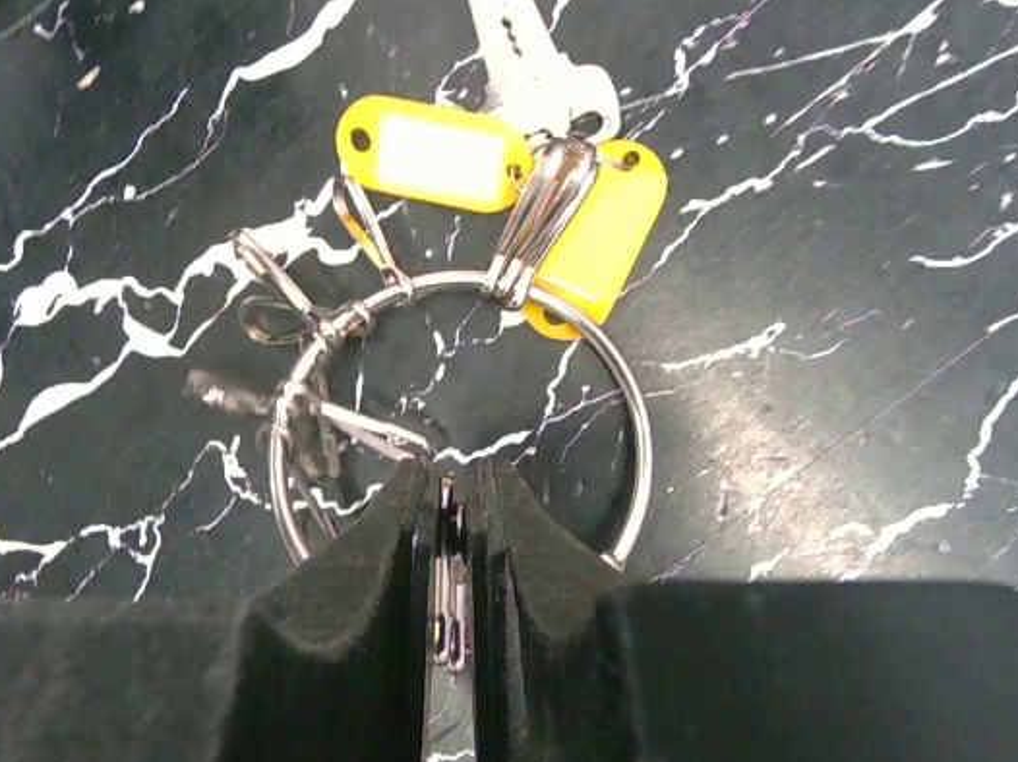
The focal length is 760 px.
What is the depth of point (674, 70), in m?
0.177
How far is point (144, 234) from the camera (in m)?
0.203
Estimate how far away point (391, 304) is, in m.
0.186
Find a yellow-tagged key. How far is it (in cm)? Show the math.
Location: (457, 157)
Endpoints: (338, 135), (527, 172)
Size in pixels = sqrt((527 - 338)^2 + (172 - 135)^2) = 193 px
Actual size: about 4.7 cm
Depth = focal length * actual size / size in pixels = 760 * 4.7 / 193 = 18.5 cm
